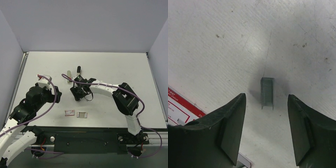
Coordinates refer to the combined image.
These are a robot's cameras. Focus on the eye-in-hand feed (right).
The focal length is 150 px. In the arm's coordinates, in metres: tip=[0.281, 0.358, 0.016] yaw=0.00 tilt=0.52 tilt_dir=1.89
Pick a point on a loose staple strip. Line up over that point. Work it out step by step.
Loose staple strip: pixel (267, 92)
Going straight down, the gripper lands at: (268, 93)
Gap right in the image ≈ -0.001 m
Gap up in the image ≈ 0.000 m
Image right, in the arm's axes = (cos(yaw), sin(yaw)) = (cos(0.00), sin(0.00)) = (1.000, 0.000)
Image up, in the arm's axes = (-sin(yaw), cos(yaw)) = (0.000, 1.000)
Move = gap right · image right + gap up · image up = -0.001 · (1.000, 0.000) + 0.000 · (0.000, 1.000) = (-0.001, 0.000) m
Target = tip + move = (0.281, 0.358) + (-0.001, 0.000) = (0.280, 0.358) m
Distance to move = √((-0.001)² + 0.000²) = 0.001 m
Lined up before the move (within 0.02 m)? 0.001 < 0.02, so yes
